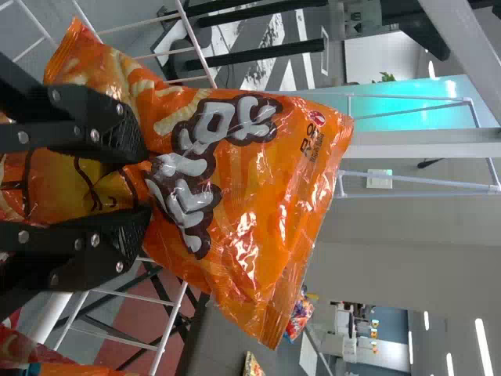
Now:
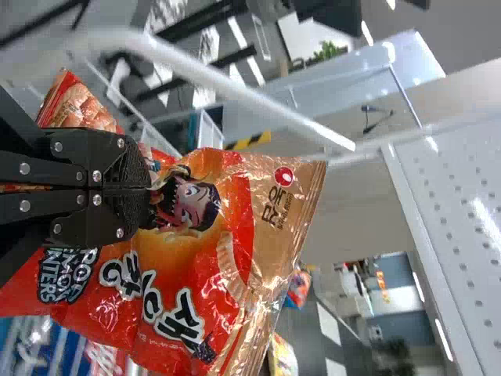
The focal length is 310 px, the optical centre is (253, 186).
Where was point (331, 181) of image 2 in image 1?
[366, 208]
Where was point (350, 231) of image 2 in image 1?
[370, 270]
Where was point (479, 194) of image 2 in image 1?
out of view
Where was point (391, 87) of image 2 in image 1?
[463, 124]
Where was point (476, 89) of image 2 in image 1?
out of view
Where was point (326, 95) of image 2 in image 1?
[385, 115]
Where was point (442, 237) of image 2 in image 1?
out of view
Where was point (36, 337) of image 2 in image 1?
out of view
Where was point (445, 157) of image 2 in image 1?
out of view
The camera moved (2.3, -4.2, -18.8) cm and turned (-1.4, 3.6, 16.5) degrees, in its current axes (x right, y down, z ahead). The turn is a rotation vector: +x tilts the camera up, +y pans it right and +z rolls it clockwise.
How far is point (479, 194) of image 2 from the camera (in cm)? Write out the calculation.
Match in image 1: out of view, so can't triangulate
Estimated depth ≈ 30.4 cm
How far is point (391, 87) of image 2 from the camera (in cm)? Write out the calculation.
Match in image 1: (463, 124)
Lens distortion: small
With the camera's turn undone = (463, 124) rotated by (1.4, -3.6, -16.5) degrees = (411, 66)
Parallax in y = 66 − 87 = -21 px
Pixels from centre = 66 − 186 = -120 px
Depth = (focal length × move down − pixels from centre × move ahead) / parallax = (310 × (-4.2) − (-120) × (-18.8)) / (-21) = (-1302 − 2256) / (-21) = -3558 / (-21) = 169.4 cm
